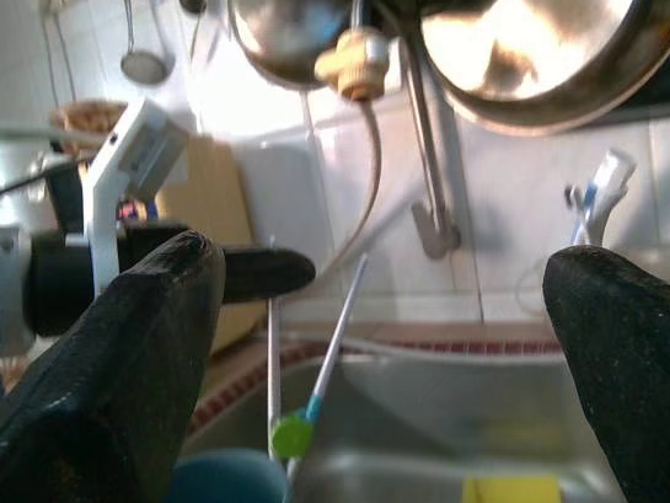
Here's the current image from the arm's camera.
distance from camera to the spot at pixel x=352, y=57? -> 39 cm
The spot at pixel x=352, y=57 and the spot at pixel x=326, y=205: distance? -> 30 cm
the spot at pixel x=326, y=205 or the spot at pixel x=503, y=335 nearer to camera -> The spot at pixel x=503, y=335
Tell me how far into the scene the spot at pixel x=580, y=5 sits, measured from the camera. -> 41 cm
